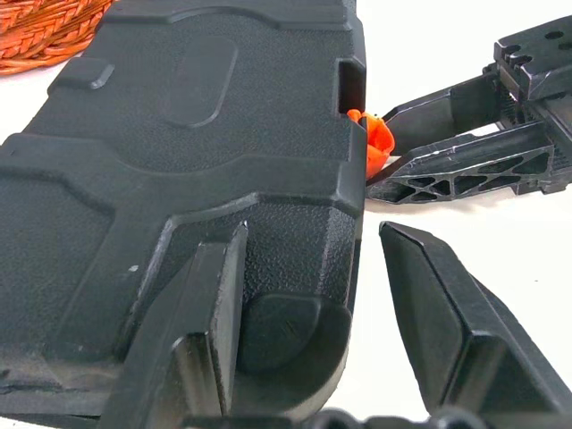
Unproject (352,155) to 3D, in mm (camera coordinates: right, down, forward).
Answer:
(23, -21, 122)

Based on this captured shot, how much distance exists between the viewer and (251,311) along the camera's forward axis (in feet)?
0.312

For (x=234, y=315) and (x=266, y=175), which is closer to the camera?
(x=234, y=315)

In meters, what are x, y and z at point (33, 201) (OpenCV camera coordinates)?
(-0.083, -0.004, 0.114)

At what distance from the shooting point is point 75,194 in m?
0.114

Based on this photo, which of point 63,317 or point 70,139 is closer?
point 63,317

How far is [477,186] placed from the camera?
0.147 metres

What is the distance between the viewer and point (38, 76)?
0.217 m

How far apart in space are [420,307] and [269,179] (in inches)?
2.40

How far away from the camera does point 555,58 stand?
0.131m

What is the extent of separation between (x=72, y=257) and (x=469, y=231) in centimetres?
15.9

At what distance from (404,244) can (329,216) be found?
26mm

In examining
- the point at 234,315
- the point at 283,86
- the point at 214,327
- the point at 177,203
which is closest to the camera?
the point at 214,327

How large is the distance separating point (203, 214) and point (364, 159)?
0.196 feet

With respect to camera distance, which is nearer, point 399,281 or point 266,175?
point 399,281

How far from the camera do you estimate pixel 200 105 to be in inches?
5.33

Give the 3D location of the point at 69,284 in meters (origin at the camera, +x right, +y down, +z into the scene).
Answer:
(-0.060, 0.019, 0.096)

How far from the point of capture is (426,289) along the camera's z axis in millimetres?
74

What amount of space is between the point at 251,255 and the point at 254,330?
23 millimetres

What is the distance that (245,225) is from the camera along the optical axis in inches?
4.48

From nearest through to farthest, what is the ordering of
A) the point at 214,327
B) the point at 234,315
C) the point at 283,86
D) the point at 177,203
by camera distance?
the point at 214,327
the point at 234,315
the point at 177,203
the point at 283,86

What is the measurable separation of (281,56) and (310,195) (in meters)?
0.073

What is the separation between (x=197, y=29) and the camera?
16.3 centimetres
